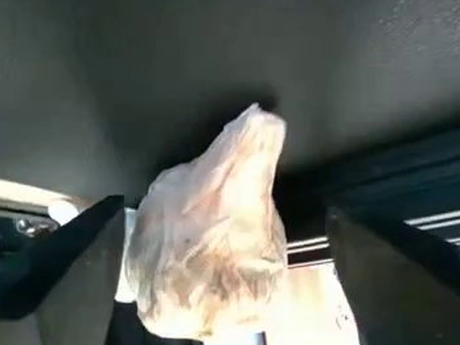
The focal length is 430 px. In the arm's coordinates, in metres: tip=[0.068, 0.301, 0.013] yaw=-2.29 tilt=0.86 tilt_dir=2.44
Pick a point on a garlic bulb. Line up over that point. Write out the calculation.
Garlic bulb: pixel (212, 234)
Going straight down, the gripper lands at: (238, 219)
Gap right in the picture ≈ -0.006 m
Gap up in the picture ≈ -0.002 m
Picture right, in the arm's axes = (cos(yaw), sin(yaw)) = (cos(-2.29), sin(-2.29)) = (-0.659, -0.752)
Picture up, in the arm's axes = (-sin(yaw), cos(yaw)) = (0.752, -0.659)
Move = gap right × picture right + gap up × picture up = -0.006 × (-0.659, -0.752) + (-0.002) × (0.752, -0.659) = (0.002, 0.006) m
New position = tip + move = (0.068, 0.301) + (0.002, 0.006) = (0.070, 0.307) m
Length of the move = √(0.002² + 0.006²) = 0.006 m
Lined up to begin with (within 0.02 m)? 0.006 < 0.02, so yes
